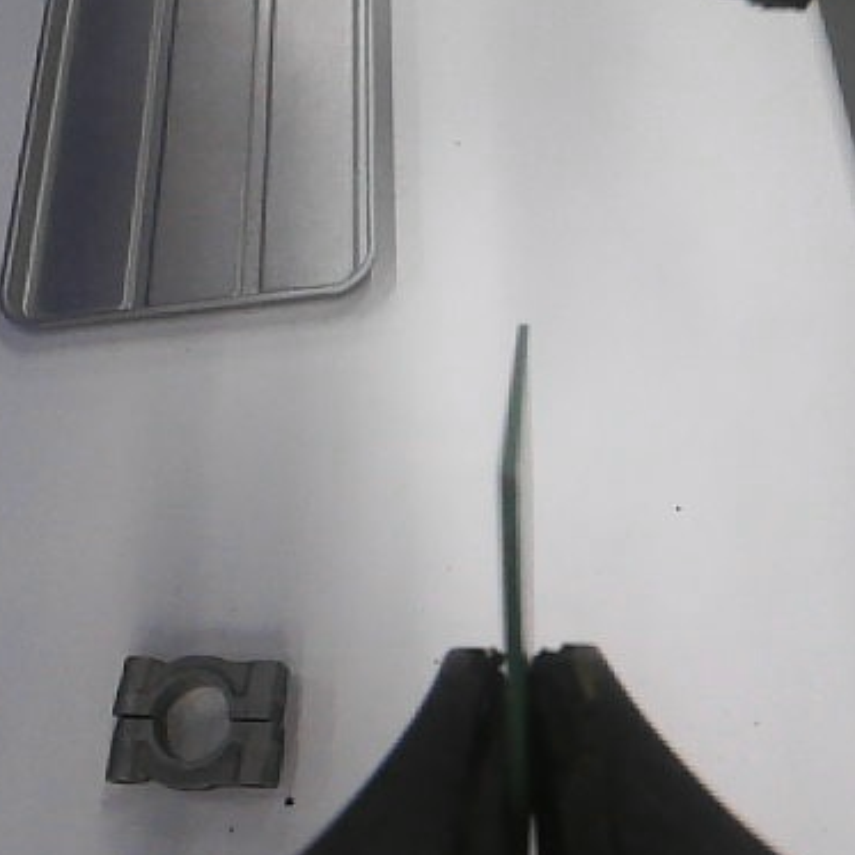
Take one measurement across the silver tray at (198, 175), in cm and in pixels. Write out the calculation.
Physical size ≈ 14.1 cm
Edge pixels: (24, 147), (370, 147)
Size in the image = 370 - 24 = 346 px
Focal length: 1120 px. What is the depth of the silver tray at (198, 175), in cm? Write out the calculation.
Depth = focal length × physical size / size in the image = 1120 × 14.1 / 346 = 45.6 cm
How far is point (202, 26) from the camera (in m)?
0.481
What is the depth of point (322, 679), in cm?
35.6
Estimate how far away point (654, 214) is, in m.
0.414
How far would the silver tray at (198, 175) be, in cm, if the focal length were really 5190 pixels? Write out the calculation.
Depth = focal length × physical size / size in the image = 5190 × 14.1 / 346 = 211.5 cm
